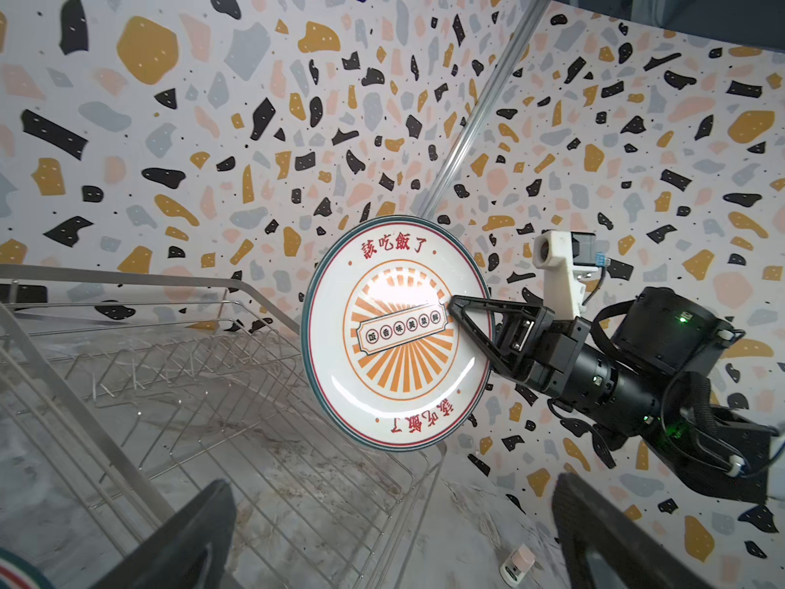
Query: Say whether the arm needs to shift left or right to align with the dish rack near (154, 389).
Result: Left
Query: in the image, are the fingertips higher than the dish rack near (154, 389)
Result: No
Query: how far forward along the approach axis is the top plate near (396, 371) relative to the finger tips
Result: Approximately 164mm
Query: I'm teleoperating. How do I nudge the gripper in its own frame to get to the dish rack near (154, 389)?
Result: Left by 291mm, down by 176mm, forward by 266mm
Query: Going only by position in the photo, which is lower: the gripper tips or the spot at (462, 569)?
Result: The spot at (462, 569)
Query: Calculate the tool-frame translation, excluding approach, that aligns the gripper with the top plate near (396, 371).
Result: Right by 6mm, down by 79mm
